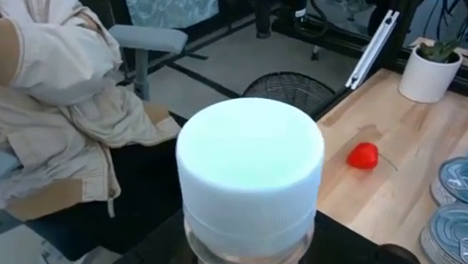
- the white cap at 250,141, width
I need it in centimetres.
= 3.0
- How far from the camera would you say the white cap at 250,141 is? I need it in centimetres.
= 7.0
